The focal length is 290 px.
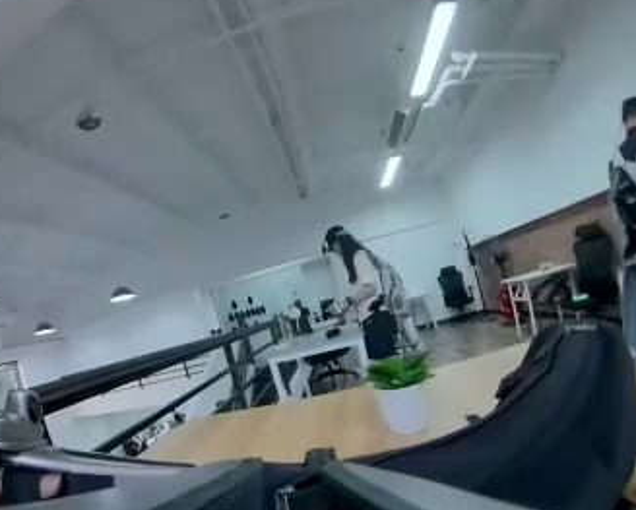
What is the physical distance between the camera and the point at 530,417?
7.67 inches

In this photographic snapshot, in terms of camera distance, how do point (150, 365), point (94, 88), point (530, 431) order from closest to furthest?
1. point (530, 431)
2. point (150, 365)
3. point (94, 88)

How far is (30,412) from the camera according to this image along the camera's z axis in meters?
0.108

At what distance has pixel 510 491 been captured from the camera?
0.161 meters

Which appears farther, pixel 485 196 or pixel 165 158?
pixel 485 196

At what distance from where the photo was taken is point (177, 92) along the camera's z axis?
9.377 ft

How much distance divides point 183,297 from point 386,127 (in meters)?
4.658

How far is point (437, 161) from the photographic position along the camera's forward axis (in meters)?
5.358

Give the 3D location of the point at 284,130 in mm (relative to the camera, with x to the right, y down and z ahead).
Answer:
(-426, -1675, 3907)

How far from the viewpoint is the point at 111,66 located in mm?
2200

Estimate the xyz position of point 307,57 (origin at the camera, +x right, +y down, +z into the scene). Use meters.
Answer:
(-0.068, -2.058, 2.880)

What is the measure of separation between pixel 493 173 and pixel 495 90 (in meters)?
1.192

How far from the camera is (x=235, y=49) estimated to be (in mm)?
2403

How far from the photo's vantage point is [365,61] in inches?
121.26

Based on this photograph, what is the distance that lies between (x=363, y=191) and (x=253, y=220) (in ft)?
7.572

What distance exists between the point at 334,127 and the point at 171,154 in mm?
2324

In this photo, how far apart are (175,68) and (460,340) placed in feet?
15.895

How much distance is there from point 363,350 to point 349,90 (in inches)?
122.03

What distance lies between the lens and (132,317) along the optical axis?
495.0 centimetres

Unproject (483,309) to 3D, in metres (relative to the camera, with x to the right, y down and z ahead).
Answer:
(3.015, 0.873, 4.960)

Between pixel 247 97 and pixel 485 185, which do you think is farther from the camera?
pixel 485 185

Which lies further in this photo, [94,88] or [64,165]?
[64,165]

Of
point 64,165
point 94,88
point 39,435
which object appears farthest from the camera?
point 64,165
